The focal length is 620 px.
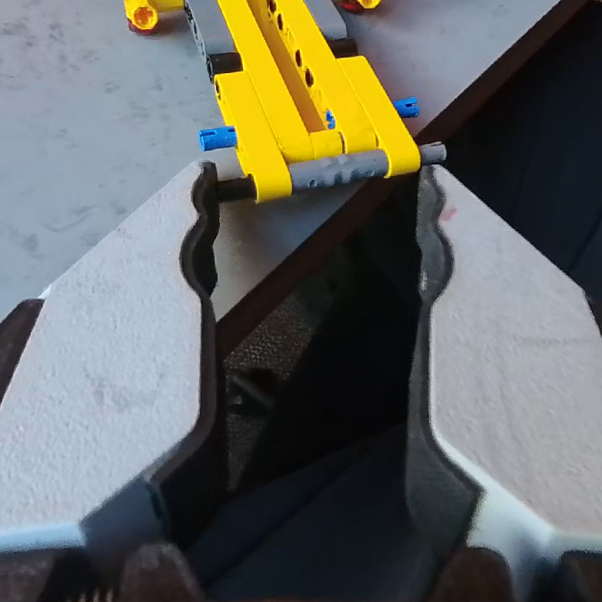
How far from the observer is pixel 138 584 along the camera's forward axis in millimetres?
62

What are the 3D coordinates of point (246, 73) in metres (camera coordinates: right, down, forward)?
(-0.013, -0.057, 0.148)

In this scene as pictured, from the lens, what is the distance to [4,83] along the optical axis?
0.16 m

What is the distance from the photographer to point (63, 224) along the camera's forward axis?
0.14m

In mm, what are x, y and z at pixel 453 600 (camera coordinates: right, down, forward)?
(14, 27, 60)

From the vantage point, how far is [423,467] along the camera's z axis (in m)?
0.08

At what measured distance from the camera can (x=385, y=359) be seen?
0.913ft

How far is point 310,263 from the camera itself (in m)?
0.16

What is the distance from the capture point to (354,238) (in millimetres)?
287

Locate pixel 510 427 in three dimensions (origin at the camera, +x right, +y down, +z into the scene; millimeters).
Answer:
(25, 14, 75)

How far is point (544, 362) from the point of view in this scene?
0.08 metres

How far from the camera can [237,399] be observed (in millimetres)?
804
